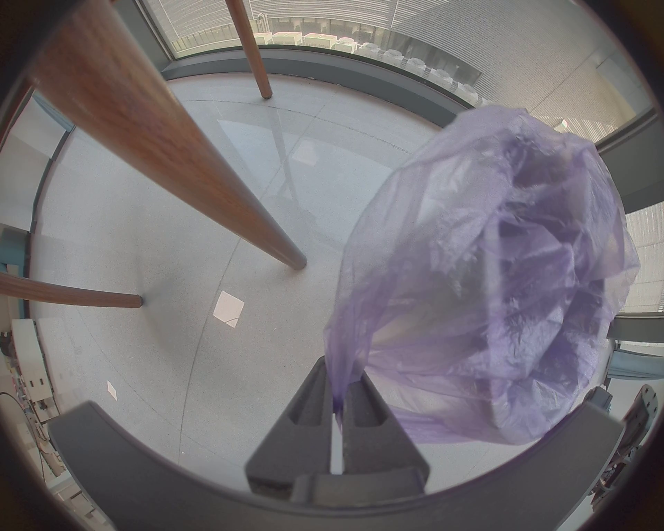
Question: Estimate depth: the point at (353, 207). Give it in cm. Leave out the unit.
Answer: 29.4

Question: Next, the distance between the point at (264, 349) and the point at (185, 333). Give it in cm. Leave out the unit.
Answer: 16.1

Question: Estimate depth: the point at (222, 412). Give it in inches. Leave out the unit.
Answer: 9.8

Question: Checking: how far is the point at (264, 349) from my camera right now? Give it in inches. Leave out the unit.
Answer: 10.5

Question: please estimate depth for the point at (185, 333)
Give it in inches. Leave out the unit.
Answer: 10.4

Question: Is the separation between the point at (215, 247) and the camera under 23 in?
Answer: yes

